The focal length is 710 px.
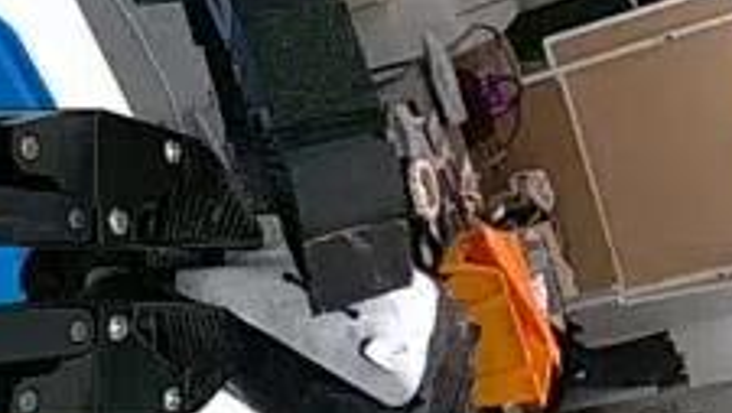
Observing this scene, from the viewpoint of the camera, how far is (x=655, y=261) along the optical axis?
3.667m

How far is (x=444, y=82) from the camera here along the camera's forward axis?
1743 millimetres

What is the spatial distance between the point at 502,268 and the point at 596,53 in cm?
239.3

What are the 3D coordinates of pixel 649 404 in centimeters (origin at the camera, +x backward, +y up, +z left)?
(-473.0, -142.1, -202.6)

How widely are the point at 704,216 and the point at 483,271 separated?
271.6cm

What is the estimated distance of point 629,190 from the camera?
3.567 meters

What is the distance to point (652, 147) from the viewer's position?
3466mm

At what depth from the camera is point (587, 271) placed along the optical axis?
12.385ft

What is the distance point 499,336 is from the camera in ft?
4.370

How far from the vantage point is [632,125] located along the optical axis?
3443mm

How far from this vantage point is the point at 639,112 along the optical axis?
341.5cm

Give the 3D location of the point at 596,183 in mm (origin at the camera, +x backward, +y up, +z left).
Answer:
(-3591, 123, -1212)

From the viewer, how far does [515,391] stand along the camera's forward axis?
1354 millimetres

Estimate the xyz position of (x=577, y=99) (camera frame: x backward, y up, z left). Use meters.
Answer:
(-3.461, 0.537, -1.058)
